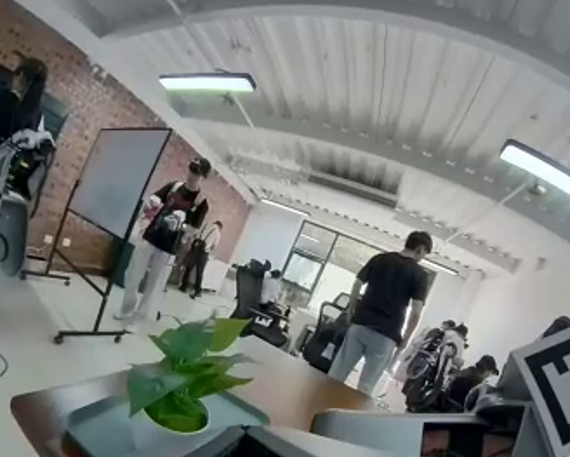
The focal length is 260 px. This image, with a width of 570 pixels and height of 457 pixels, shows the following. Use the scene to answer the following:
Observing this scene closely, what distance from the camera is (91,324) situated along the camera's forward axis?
1.780 m

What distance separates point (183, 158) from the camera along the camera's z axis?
429.7 centimetres

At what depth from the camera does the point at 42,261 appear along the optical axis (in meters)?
2.285

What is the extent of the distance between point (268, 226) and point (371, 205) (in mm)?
2290

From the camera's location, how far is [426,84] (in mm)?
2141

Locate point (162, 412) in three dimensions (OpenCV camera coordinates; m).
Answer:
(-0.138, 0.206, 0.229)

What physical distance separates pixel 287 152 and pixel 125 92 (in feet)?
8.547

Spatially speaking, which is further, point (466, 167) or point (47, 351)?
point (466, 167)

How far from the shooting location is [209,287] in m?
5.309

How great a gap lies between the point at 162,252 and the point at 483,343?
523.0 centimetres

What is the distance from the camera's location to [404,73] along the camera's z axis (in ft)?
7.061

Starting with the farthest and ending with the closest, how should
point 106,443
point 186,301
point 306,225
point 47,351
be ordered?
point 306,225
point 186,301
point 47,351
point 106,443

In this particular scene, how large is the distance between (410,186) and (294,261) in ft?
8.687

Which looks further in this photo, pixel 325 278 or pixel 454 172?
pixel 325 278

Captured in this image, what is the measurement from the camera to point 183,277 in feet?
15.787

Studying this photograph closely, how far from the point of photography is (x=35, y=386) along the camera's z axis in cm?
83.2

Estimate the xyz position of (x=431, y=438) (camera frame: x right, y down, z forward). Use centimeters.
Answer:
(8.8, 11.0, 10.9)

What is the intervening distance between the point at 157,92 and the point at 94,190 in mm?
2092

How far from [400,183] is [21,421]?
171.72 inches

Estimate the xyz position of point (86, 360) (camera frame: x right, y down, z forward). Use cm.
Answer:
(-132.2, 82.6, 129.1)

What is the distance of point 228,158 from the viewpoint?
538.0 centimetres

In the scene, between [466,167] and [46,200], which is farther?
[466,167]

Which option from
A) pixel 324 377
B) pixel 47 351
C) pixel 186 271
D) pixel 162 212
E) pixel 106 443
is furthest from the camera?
pixel 186 271
